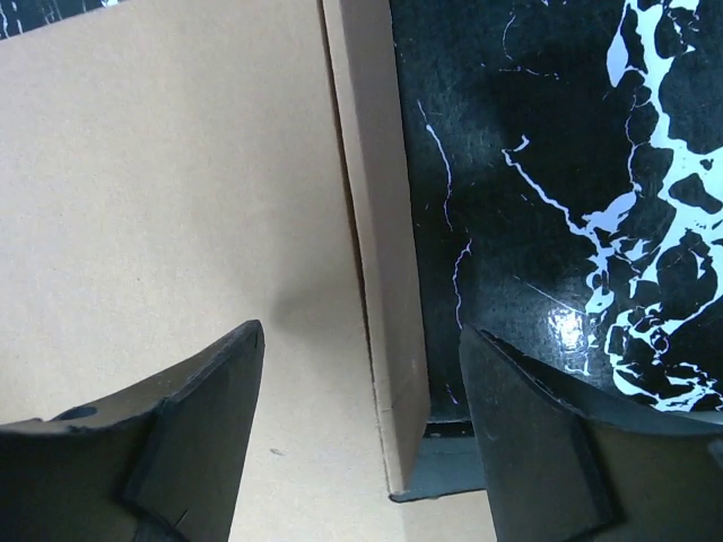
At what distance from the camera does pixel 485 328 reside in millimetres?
196

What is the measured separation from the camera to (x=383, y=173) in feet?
0.509

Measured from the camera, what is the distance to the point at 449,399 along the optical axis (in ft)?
0.699

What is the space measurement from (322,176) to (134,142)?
2.86 inches

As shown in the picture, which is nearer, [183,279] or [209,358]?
[209,358]

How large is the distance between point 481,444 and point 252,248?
0.096m

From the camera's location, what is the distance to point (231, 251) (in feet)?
0.510

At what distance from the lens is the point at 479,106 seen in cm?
16.9

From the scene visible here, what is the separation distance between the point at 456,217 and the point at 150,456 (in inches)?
5.73

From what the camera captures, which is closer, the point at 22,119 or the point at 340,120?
the point at 340,120

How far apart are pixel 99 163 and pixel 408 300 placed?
0.421ft

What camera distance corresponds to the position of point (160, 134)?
0.152m

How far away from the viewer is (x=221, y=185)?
0.150 metres

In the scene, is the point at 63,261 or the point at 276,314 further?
the point at 63,261

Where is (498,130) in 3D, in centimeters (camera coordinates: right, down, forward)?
(5.1, -5.6, 17.0)

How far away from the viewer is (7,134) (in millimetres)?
172

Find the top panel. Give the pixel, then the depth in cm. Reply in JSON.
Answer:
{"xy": [170, 213], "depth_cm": 15.9}

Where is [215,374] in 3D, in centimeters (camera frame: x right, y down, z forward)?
(-3.5, 2.3, 10.1)
